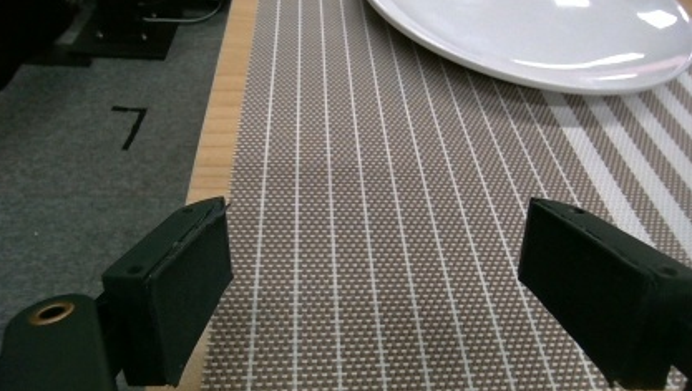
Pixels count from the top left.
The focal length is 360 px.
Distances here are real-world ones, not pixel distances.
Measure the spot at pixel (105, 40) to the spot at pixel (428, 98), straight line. Approx. 1405 millimeters
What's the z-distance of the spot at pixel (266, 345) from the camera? Approx. 107 millimeters
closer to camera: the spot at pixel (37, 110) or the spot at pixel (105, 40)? The spot at pixel (37, 110)
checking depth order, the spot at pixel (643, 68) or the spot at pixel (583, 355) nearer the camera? The spot at pixel (583, 355)
